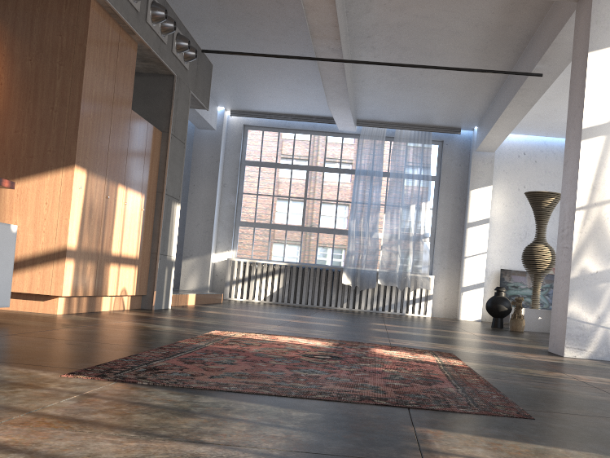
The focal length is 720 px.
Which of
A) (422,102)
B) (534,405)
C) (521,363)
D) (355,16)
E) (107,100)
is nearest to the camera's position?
(534,405)

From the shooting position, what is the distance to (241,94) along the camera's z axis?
555 inches

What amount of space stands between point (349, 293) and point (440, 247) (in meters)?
2.17

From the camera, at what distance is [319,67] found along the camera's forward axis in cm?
1025

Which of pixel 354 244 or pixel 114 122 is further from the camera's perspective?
pixel 354 244

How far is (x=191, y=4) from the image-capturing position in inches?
385

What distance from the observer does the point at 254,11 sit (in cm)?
976

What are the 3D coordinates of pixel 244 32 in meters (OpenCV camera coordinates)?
(-0.86, -2.81, 10.62)

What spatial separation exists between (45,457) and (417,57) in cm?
1002

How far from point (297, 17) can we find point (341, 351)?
630 cm

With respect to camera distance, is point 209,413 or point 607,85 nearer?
point 209,413

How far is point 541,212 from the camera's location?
38.7ft

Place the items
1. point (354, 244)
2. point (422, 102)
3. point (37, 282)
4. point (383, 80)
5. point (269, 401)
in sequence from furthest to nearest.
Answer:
point (354, 244) > point (422, 102) > point (383, 80) > point (37, 282) > point (269, 401)

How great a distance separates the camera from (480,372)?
4.21 meters

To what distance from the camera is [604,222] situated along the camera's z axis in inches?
243

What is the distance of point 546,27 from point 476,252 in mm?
6651

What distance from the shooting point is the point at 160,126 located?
8.55 metres

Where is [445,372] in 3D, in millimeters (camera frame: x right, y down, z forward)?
(785, 800, 3938)

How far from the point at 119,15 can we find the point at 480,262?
9.81m

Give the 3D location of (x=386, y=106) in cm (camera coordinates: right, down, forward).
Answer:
(156, -234, 1386)

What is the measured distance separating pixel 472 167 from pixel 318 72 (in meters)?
4.37

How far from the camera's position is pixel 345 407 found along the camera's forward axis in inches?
101

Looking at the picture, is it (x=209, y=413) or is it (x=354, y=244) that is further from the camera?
(x=354, y=244)
